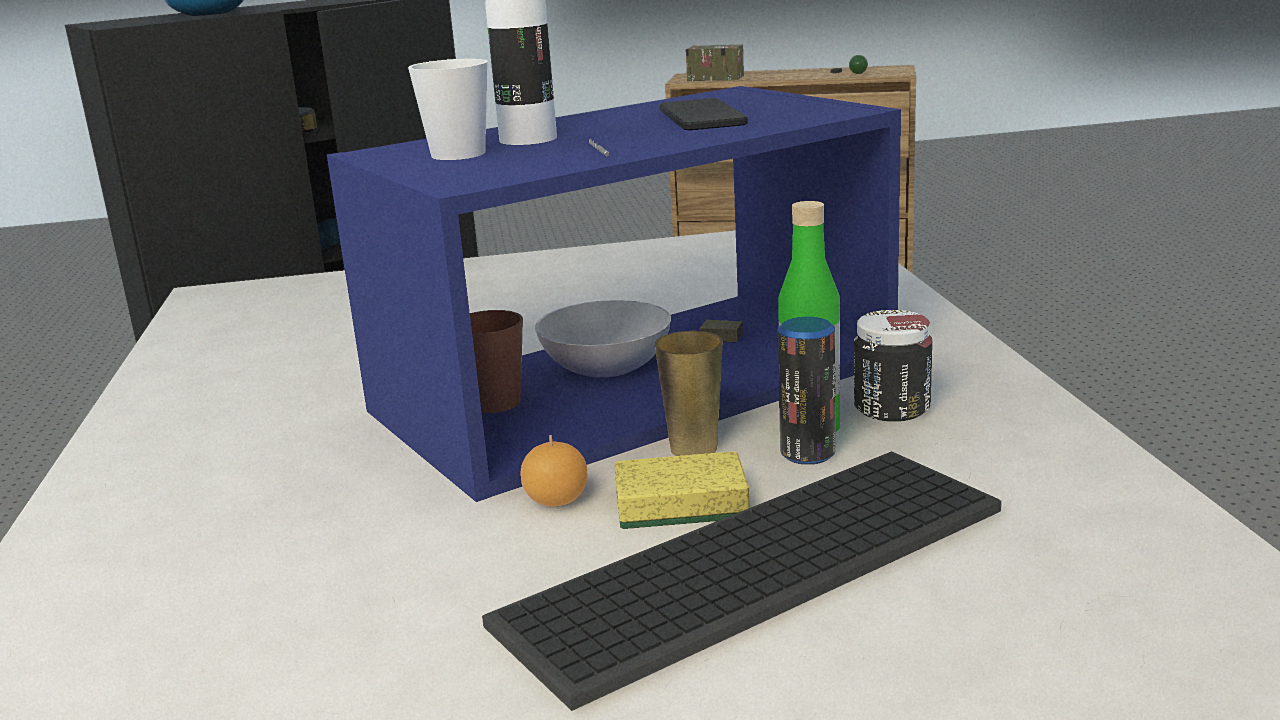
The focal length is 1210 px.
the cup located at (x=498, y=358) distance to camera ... 124.6 cm.
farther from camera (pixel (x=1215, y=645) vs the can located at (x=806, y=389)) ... The can located at (x=806, y=389).
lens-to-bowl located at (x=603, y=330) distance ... 142.8 cm.
